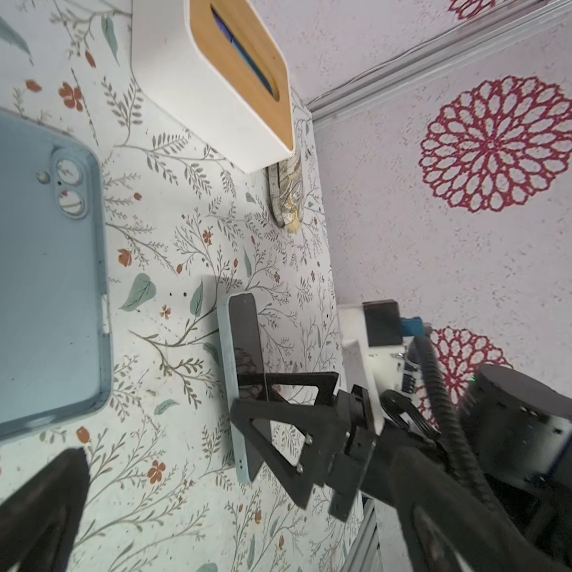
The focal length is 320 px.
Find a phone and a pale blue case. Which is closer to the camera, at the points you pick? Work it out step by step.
Phone: at (236, 312), depth ≈ 28.7 cm
Pale blue case: at (26, 358), depth ≈ 16.0 cm
Compare the depths: 16.0 < 28.7
Answer: pale blue case
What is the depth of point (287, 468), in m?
0.236
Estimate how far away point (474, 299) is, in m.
0.538
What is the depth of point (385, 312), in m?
0.237
